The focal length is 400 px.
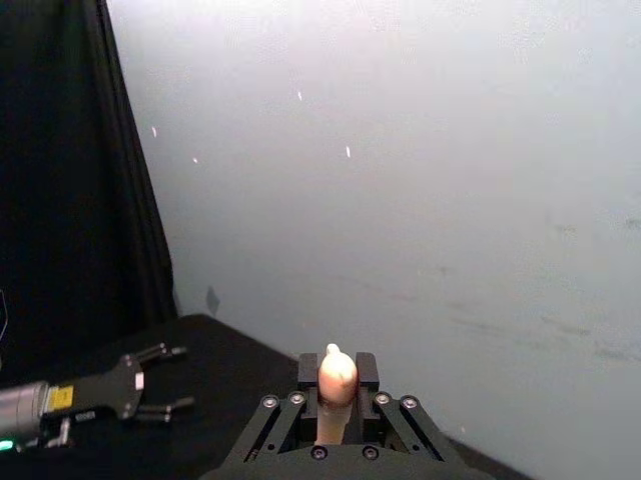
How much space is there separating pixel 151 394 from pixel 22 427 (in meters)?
0.28

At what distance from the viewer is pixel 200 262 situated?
91.3 cm

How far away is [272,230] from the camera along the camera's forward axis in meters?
0.67

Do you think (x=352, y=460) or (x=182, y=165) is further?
(x=182, y=165)

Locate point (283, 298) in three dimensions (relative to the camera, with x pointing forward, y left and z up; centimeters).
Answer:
(69.7, 6.1, -10.3)

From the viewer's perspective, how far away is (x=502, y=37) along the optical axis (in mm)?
340

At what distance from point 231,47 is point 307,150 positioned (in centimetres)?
22.8

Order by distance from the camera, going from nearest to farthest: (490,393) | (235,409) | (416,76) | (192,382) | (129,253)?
(416,76)
(490,393)
(235,409)
(192,382)
(129,253)

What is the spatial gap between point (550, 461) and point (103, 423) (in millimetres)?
592

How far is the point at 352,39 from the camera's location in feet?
1.49

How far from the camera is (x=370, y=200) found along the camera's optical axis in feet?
1.63

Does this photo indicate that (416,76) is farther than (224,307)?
No

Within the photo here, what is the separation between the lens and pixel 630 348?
0.33m

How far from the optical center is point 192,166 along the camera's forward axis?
2.696 feet

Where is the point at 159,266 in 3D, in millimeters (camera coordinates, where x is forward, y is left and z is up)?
(1030, 416, -69)

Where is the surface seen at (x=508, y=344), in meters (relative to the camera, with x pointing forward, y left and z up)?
(0.409, -0.198, -0.109)

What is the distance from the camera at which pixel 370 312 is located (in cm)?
54.8

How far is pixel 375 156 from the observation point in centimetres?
47.3

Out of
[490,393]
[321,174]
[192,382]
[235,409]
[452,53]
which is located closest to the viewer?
[452,53]

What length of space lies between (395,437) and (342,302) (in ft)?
1.52

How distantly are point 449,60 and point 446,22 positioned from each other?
0.113 feet

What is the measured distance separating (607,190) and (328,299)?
389 mm

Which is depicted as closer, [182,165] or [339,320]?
[339,320]
